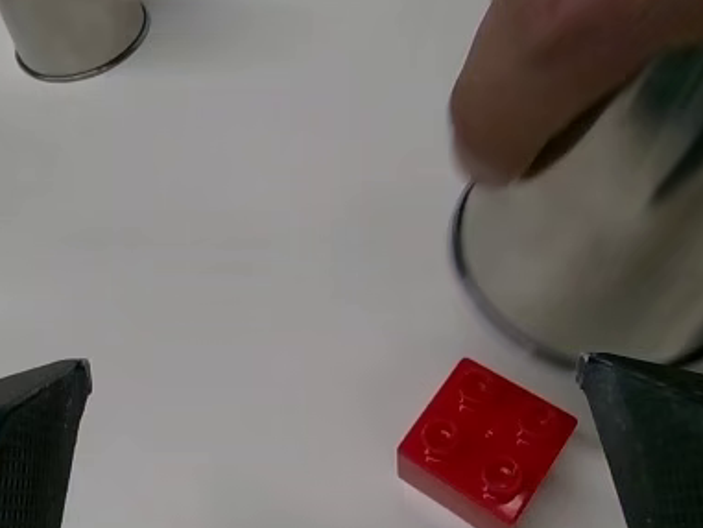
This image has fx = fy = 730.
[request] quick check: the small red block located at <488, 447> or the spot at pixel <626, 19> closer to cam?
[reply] the spot at pixel <626, 19>
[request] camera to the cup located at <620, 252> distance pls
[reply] about 15.6 cm
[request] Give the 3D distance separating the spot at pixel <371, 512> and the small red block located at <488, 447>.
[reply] about 3.4 cm
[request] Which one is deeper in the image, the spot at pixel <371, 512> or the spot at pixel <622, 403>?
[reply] the spot at pixel <371, 512>
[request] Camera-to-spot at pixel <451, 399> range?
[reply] about 18.7 cm
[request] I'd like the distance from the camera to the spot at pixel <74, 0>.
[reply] about 27.2 cm
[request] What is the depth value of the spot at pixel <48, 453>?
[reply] about 8.0 cm
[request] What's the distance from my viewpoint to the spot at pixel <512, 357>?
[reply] about 21.2 cm
